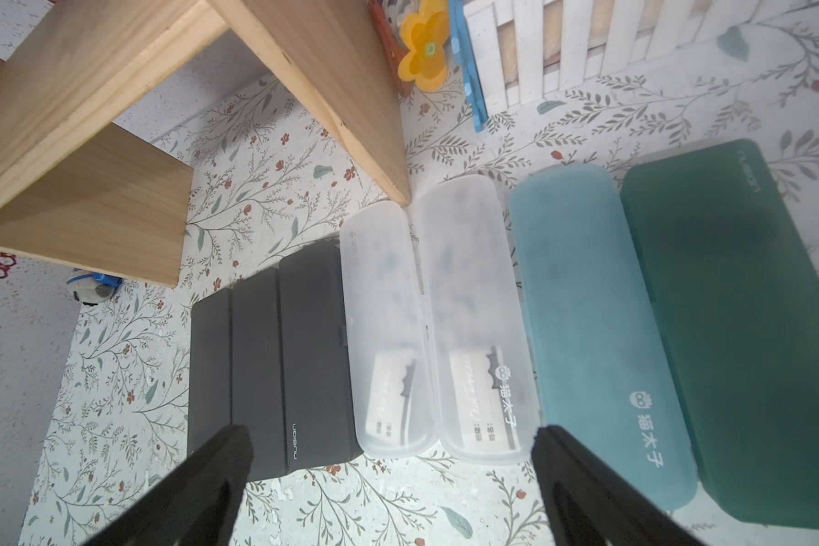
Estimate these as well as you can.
Q1. If the hand keeps moving straight where it points, how far until the fingertips are level with the light blue pencil case near (589,309) (centimetres)?
A1. 12.6 cm

Q2. Distance the end effector must still advance to draw level with the dark grey pencil case near (312,343) (centimetres)?
A2. 18.6 cm

Q3. Sideways move to line up with the card, please. (in centimetres)
A3. Right by 7.2 cm

Q4. Is the dark green pencil case near (741,309) less than 31 cm from the gripper's fingertips?
A4. Yes

